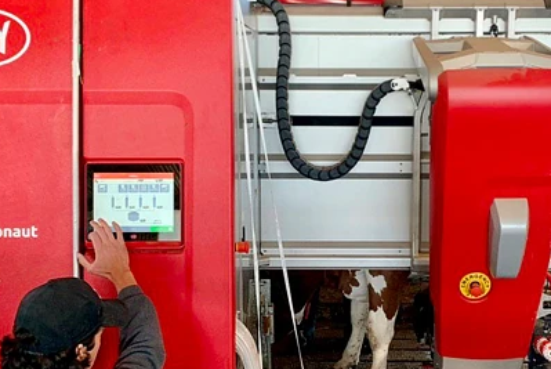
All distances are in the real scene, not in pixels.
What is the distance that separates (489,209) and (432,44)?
656 millimetres

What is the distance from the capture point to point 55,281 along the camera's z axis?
1.34 m

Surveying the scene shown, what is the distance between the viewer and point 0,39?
177 cm

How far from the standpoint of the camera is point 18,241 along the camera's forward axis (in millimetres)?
1761

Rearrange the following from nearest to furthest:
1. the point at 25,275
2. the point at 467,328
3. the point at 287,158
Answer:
the point at 25,275
the point at 467,328
the point at 287,158

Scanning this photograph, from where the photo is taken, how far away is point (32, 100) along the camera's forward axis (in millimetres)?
1761

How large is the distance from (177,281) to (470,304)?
881 millimetres

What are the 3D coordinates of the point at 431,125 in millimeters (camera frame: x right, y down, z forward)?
(468, -178, 2105)

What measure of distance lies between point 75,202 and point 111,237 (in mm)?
126

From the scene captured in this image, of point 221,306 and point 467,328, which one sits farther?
point 467,328

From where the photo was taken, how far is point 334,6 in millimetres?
2655

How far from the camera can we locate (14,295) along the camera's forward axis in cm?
176

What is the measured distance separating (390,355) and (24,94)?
271 cm

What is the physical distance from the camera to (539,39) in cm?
249

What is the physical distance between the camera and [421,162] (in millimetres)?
2582

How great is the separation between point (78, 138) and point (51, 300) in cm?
58

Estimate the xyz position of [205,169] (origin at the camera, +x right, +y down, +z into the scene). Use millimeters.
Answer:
(-171, -36, 1769)

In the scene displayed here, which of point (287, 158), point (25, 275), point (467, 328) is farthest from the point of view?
point (287, 158)

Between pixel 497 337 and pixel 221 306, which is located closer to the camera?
pixel 221 306

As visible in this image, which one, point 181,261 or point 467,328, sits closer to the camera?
point 181,261

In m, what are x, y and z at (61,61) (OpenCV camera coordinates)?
(-0.51, -0.29, 1.76)

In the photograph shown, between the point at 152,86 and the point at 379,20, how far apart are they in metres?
1.06

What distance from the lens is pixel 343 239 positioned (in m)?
2.65
